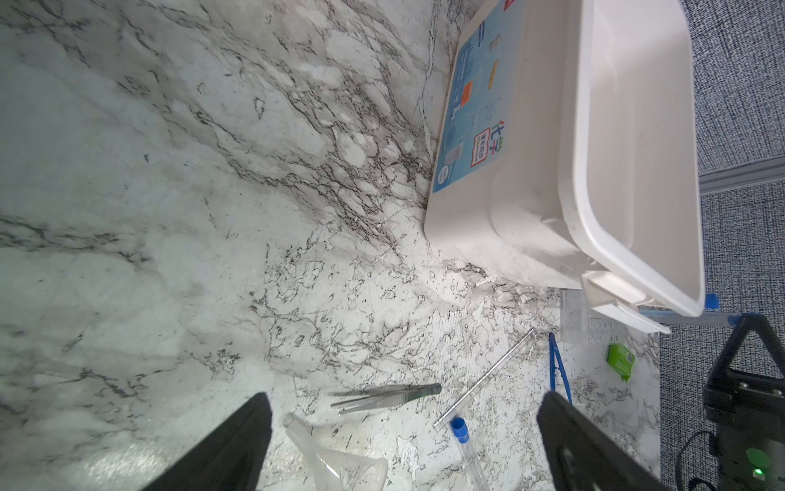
Prompt: Suppose wrapping paper unrolled sideways across the frame reached the blue tweezers at x=552, y=338 first and the metal tweezers at x=393, y=397 second. Which edge, right or left, did it start at?
Response: Right.

Prompt: Suppose a depth sensor read the metal tweezers at x=393, y=397 as exactly as far away as the blue tweezers at x=552, y=338, and the reading for the blue tweezers at x=552, y=338 was accurate. Was the reading for the metal tweezers at x=393, y=397 too low or too high?
Response: Too high.

Prompt: To grab the metal tweezers at x=393, y=397 from the side while staying clear of the blue tweezers at x=552, y=338, approach from its left or right side, camera's view?
Response: Left.

Prompt: If a fog effect that thickens with distance were added to this image, which of the blue tweezers at x=552, y=338 or the metal tweezers at x=393, y=397 would look more washed out?
Response: The blue tweezers.

